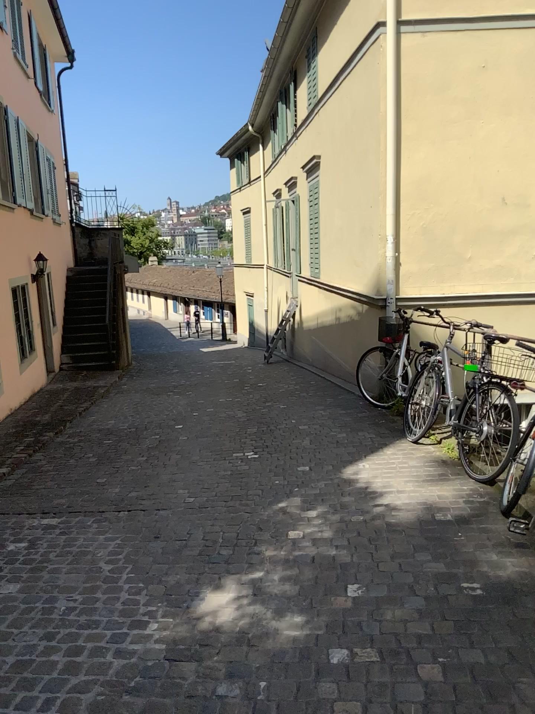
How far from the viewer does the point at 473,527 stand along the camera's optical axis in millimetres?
3350

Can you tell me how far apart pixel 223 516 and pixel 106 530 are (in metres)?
0.72

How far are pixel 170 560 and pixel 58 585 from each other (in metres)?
0.56

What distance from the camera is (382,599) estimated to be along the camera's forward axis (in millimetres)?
2650

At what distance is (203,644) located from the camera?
2.39 m

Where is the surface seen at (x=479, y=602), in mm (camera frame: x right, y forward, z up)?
(916, 2582, -1076)

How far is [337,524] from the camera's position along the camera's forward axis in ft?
11.5

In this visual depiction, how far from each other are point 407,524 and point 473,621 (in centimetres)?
101

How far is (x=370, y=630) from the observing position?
2422 millimetres

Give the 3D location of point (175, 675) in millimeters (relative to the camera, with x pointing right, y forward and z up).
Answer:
(-347, 2211, -1191)

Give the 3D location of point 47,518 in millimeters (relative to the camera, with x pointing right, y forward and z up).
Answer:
(-1461, 3920, -1081)

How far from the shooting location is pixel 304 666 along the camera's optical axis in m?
2.22

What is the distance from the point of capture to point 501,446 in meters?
4.41

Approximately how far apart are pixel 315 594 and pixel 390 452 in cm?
240

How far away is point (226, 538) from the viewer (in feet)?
11.2

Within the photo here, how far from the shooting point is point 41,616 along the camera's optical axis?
268 cm
